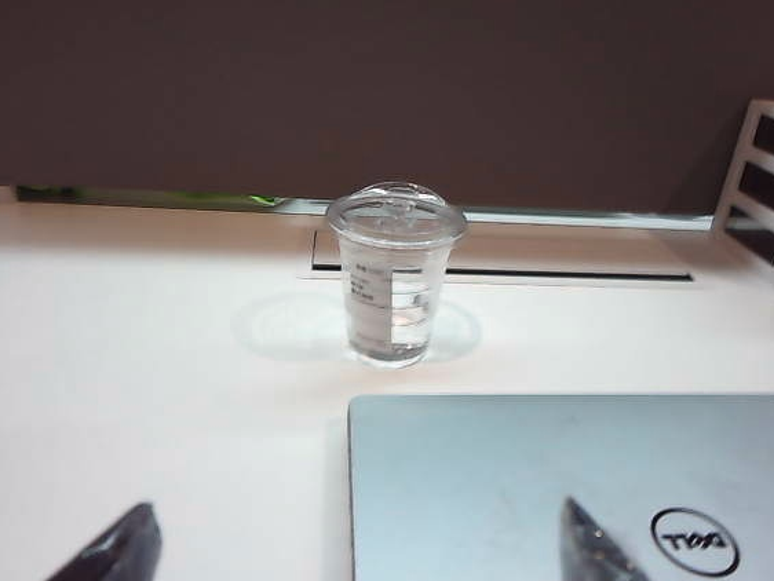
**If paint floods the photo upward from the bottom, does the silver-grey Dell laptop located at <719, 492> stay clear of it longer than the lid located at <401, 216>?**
no

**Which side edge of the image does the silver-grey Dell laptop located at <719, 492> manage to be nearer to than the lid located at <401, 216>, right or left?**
right

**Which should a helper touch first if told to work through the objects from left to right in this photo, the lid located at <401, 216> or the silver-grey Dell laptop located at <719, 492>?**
the lid

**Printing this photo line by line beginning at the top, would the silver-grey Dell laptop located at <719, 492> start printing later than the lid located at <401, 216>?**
yes

